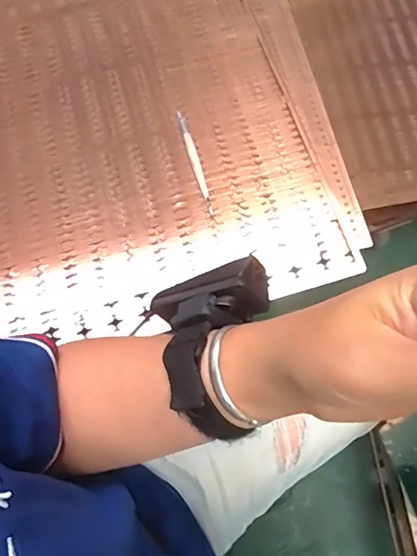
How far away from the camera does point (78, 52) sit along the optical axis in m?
0.647

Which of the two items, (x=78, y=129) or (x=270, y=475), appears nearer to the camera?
(x=270, y=475)

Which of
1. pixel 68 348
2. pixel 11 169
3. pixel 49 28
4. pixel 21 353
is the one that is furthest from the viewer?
pixel 49 28

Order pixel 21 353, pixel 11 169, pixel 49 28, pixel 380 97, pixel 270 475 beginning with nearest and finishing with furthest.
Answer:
pixel 21 353
pixel 270 475
pixel 11 169
pixel 49 28
pixel 380 97

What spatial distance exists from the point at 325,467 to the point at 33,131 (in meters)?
0.760

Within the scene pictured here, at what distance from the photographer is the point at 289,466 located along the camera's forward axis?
0.512 meters

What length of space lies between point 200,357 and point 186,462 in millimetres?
296

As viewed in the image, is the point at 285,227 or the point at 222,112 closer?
the point at 285,227

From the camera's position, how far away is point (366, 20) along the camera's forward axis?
0.988m

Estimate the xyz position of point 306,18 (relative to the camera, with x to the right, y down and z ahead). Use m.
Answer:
(0.197, -0.514, 0.977)

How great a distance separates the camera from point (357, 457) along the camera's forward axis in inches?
35.07

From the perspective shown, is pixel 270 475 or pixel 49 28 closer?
pixel 270 475

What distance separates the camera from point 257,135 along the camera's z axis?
58.0 cm

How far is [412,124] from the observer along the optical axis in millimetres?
880

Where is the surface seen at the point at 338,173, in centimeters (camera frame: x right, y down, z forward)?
(15.3, -12.1, 55.9)

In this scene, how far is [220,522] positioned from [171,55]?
572 millimetres

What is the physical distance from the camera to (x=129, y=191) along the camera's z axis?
1.841ft

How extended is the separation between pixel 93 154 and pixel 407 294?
49.2 cm

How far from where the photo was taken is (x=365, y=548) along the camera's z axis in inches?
33.25

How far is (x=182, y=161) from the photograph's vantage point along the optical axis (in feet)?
1.867

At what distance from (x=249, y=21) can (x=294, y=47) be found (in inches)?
2.75

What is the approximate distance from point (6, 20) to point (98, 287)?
40.9 centimetres

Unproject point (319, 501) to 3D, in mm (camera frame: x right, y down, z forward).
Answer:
(216, 435, 885)
